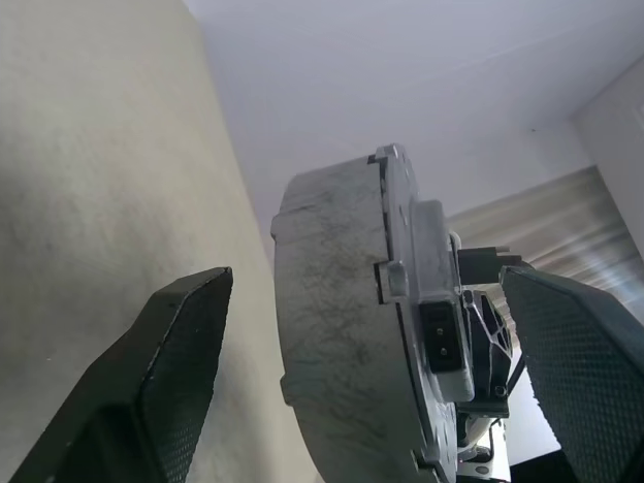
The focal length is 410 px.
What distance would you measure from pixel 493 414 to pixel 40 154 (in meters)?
0.228

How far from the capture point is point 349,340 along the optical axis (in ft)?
0.270

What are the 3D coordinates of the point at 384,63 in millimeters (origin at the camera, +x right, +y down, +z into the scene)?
(137, -391, 893)

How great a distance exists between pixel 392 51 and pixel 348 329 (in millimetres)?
915

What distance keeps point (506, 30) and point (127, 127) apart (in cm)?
94.6

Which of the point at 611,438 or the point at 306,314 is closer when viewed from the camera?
the point at 611,438

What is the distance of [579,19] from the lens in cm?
93.2

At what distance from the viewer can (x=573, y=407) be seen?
0.074m

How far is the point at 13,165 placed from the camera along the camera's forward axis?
0.130 m

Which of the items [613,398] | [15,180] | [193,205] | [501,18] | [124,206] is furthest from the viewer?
[501,18]

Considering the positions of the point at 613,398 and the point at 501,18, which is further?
the point at 501,18

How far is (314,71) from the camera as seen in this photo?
2.839ft

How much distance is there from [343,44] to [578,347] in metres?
0.881

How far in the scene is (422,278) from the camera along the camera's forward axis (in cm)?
9.2

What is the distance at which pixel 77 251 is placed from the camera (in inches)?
5.75

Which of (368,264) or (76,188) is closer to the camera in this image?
(368,264)

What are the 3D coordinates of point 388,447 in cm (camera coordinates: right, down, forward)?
(1.4, 4.3, 8.5)

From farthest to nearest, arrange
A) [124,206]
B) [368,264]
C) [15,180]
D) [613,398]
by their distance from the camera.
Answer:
[124,206] > [15,180] > [368,264] > [613,398]

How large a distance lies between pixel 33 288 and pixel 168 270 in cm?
9.7

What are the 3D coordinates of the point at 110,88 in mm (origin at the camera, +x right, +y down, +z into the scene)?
(-120, -87, 231)

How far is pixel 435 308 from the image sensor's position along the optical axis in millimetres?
89

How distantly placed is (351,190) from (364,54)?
868 millimetres

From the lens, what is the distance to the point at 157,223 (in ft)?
0.736
